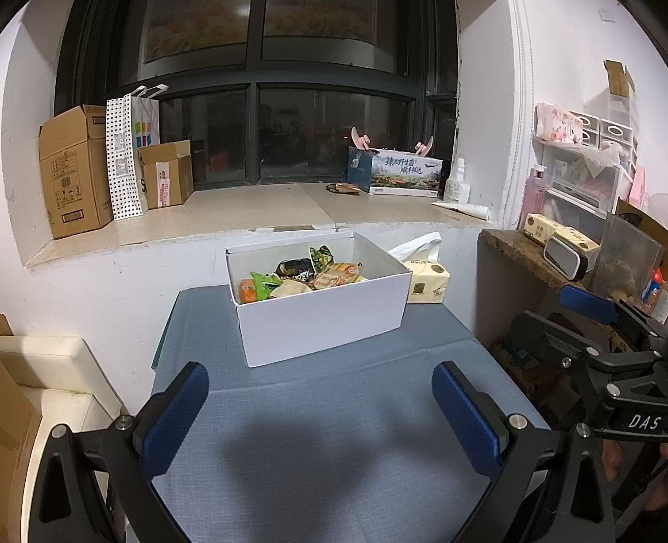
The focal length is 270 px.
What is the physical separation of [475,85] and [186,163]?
42.20 inches

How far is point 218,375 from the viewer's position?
14.59 inches

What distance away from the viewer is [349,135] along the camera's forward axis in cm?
106.3

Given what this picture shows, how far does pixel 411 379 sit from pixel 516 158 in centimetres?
75.8

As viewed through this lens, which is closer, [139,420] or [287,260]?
[139,420]

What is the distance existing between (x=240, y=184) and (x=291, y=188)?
23.5 centimetres

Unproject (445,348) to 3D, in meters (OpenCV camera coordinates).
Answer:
(0.204, 0.139, 0.455)

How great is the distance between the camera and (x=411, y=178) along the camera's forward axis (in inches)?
37.36

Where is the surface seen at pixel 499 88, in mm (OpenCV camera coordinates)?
(546, -603, 616)

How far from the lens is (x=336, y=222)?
2.076ft

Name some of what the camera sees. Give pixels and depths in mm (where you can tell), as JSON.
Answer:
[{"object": "white cardboard box", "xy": [323, 319], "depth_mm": 407}, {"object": "printed box", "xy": [398, 173], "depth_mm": 926}, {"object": "cluttered brown shelf", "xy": [540, 253], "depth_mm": 620}, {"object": "tissue pack", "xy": [427, 279], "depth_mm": 544}, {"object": "dotted paper bag", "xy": [128, 155], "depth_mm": 592}, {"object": "cream seat", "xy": [53, 377]}]

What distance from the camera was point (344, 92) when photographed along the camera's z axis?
0.97 metres

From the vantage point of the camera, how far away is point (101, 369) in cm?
59.6

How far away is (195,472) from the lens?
0.737 feet

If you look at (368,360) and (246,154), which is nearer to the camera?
(368,360)

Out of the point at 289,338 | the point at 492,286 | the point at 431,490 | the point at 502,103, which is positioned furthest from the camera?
the point at 492,286

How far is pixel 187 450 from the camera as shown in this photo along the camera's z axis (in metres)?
0.25

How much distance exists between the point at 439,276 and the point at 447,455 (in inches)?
14.19
